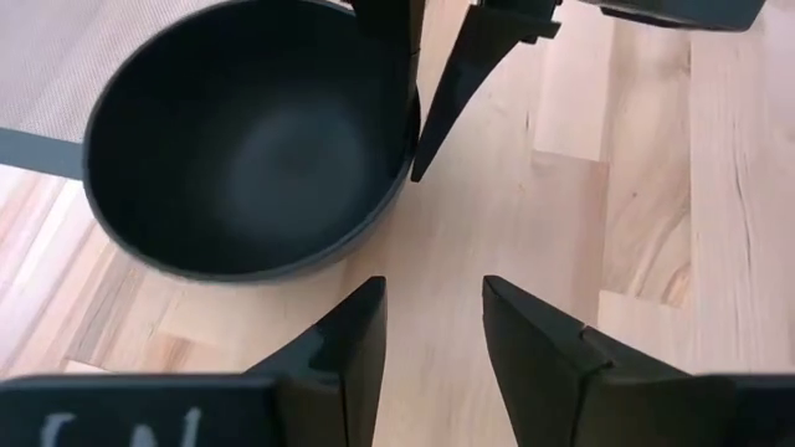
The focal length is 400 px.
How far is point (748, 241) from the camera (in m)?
0.22
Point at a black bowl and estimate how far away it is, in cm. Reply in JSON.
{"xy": [249, 137], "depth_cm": 22.5}
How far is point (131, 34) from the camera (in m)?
0.30
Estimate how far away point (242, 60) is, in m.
0.21
